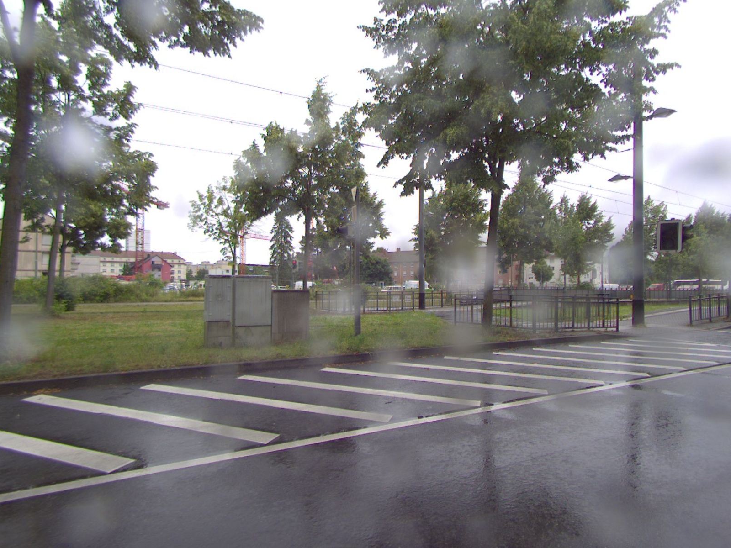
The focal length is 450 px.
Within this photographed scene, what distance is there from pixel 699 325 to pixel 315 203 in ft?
47.9

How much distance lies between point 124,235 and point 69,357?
2244 centimetres

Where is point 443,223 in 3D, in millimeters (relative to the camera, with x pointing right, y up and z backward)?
(6902, 4365, -40639)

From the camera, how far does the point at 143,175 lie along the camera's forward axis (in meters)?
15.8

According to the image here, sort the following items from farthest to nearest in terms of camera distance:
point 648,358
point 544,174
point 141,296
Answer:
1. point 141,296
2. point 544,174
3. point 648,358

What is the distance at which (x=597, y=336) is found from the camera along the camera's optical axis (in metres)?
11.6

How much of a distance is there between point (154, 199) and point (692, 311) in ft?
67.9

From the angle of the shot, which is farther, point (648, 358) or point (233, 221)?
point (233, 221)

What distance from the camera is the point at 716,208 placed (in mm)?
67347

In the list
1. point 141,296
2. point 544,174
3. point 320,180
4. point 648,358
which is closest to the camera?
point 648,358

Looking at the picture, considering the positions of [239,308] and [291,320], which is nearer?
[239,308]

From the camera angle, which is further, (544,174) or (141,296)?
(141,296)

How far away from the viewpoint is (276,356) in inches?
285

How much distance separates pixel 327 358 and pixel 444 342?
9.24ft

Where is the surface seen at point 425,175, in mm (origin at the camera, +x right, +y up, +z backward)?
(1360, 2179, -10400)

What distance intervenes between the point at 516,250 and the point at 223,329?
148ft

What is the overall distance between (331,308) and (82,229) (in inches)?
691

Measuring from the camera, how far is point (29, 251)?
6440 cm

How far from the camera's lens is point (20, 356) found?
644 cm

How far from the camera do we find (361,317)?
51.1 feet

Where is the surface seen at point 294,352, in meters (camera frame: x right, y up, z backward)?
(-1.19, -1.27, -7.47)

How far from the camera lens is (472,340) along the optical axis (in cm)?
948

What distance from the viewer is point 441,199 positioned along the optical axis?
4027 centimetres
